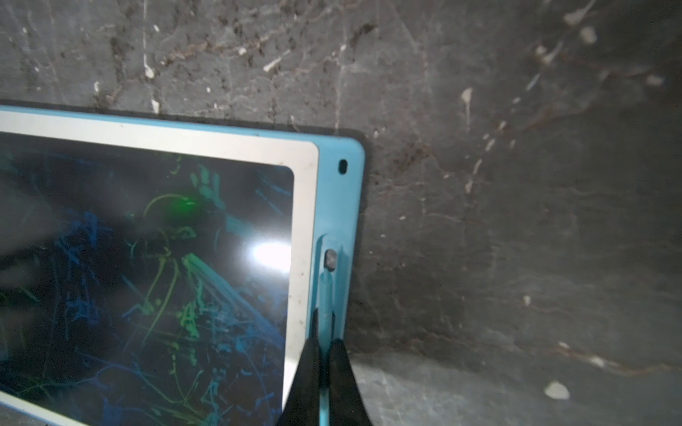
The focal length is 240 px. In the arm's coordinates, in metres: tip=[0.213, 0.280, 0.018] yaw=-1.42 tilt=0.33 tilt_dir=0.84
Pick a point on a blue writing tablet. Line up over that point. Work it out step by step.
Blue writing tablet: pixel (349, 206)
Where the gripper would land: (336, 336)
Error right in the picture ≈ 0.004 m
Error up in the picture ≈ 0.054 m
Picture right, in the arm's axes = (cos(yaw), sin(yaw)) = (cos(-1.42), sin(-1.42)) = (0.150, -0.989)
Picture up, in the arm's axes = (-sin(yaw), cos(yaw)) = (0.989, 0.150)
Move = error right × picture right + error up × picture up = 0.004 × (0.150, -0.989) + 0.054 × (0.989, 0.150) = (0.054, 0.004) m
Goal = tip + move = (0.213, 0.280) + (0.054, 0.004) = (0.267, 0.284) m
Length of the move = √(0.054² + 0.004²) = 0.054 m
Lined up before moving (within 0.02 m)? 0.054 ≥ 0.02, so no
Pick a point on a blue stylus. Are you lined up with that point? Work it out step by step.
Blue stylus: pixel (326, 295)
Where the gripper would land: (336, 336)
Error right in the picture ≈ -0.003 m
Error up in the picture ≈ 0.022 m
Picture right, in the arm's axes = (cos(yaw), sin(yaw)) = (cos(-1.42), sin(-1.42)) = (0.150, -0.989)
Picture up, in the arm's axes = (-sin(yaw), cos(yaw)) = (0.989, 0.150)
Move = error right × picture right + error up × picture up = -0.003 × (0.150, -0.989) + 0.022 × (0.989, 0.150) = (0.021, 0.006) m
Goal = tip + move = (0.213, 0.280) + (0.021, 0.006) = (0.234, 0.286) m
Length of the move = √(0.021² + 0.006²) = 0.022 m
Lined up (within 0.02 m)? 0.022 ≥ 0.02, so no
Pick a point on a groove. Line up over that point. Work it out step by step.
Groove: pixel (333, 244)
Where the gripper would land: (336, 336)
Error right in the picture ≈ -0.002 m
Error up in the picture ≈ 0.040 m
Picture right, in the arm's axes = (cos(yaw), sin(yaw)) = (cos(-1.42), sin(-1.42)) = (0.150, -0.989)
Picture up, in the arm's axes = (-sin(yaw), cos(yaw)) = (0.989, 0.150)
Move = error right × picture right + error up × picture up = -0.002 × (0.150, -0.989) + 0.040 × (0.989, 0.150) = (0.039, 0.008) m
Goal = tip + move = (0.213, 0.280) + (0.039, 0.008) = (0.252, 0.288) m
Length of the move = √(0.039² + 0.008²) = 0.040 m
Lined up before moving (within 0.02 m)? 0.040 ≥ 0.02, so no
